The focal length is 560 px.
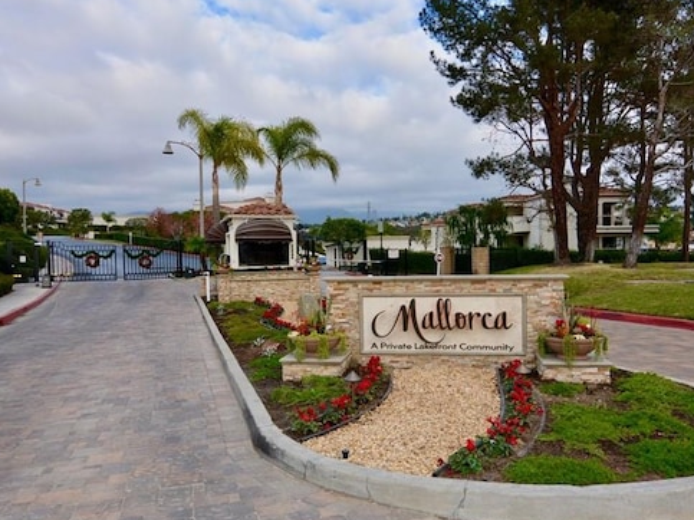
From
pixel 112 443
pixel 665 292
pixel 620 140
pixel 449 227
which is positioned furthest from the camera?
pixel 449 227

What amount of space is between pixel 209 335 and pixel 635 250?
19.4 m

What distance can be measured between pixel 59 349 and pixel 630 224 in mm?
48745

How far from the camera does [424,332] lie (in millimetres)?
7655

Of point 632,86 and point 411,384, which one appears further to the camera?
point 632,86

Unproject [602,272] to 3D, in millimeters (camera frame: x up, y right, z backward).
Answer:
(-492, 10218, -21825)

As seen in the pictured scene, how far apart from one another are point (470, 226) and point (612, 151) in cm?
1645

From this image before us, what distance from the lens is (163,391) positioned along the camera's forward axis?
25.0ft

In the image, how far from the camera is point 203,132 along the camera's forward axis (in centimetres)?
3005

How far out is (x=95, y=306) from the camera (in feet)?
61.0

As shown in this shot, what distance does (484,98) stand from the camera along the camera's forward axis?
79.9 ft

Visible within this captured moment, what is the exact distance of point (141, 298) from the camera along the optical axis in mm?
20649

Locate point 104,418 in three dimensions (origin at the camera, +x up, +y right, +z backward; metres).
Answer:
(-1.80, -2.74, -6.36)

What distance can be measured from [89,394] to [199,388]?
1388 millimetres

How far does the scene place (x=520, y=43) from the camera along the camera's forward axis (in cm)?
2309

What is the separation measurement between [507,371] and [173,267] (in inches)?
1219

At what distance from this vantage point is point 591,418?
515cm

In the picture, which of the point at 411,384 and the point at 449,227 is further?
the point at 449,227

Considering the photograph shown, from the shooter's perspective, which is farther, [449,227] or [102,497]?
[449,227]

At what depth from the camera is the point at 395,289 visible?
776cm

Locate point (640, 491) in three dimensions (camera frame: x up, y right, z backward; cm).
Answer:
(-156, 197, -363)

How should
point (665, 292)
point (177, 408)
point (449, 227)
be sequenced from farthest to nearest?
point (449, 227)
point (665, 292)
point (177, 408)

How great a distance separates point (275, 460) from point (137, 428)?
6.42 feet
